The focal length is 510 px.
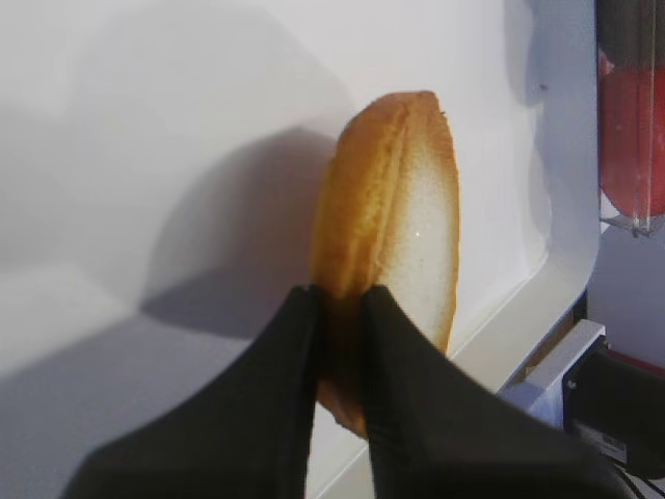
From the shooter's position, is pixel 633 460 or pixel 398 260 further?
pixel 633 460

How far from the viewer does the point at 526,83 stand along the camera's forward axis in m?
0.262

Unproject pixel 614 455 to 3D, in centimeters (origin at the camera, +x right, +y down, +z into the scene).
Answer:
(26.2, 21.5, 47.9)

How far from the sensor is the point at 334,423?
0.201 m

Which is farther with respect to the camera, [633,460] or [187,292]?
[633,460]

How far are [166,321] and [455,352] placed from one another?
0.164 meters

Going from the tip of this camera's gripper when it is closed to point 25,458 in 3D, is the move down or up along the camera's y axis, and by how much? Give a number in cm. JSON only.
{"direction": "down", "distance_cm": 3.0}

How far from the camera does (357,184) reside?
0.388 ft

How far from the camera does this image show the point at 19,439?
125mm

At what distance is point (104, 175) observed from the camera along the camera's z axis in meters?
0.126

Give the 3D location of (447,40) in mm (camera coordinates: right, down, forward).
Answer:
(46, -76, 209)

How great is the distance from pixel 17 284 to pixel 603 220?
0.960ft

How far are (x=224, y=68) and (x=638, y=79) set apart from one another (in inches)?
8.16

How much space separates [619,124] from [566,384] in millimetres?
313

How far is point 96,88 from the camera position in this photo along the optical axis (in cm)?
12.1

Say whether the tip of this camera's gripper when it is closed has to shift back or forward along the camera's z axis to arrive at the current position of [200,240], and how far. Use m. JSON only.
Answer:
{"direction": "forward", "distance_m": 0.026}

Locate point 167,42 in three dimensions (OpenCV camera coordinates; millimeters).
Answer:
(-42, -47, 130)

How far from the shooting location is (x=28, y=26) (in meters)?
0.110

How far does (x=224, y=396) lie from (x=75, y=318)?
0.245 ft

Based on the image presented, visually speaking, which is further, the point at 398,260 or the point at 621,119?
the point at 621,119

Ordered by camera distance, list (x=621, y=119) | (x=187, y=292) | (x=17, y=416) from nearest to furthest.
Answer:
(x=17, y=416) < (x=187, y=292) < (x=621, y=119)

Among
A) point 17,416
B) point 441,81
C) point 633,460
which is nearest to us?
point 17,416

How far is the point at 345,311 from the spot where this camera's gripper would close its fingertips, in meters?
0.010

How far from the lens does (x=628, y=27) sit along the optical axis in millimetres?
240

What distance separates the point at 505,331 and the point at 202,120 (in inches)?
8.00

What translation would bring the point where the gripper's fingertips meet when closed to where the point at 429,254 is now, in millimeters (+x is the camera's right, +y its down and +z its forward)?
(26, -20, 23)

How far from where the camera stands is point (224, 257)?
154 mm
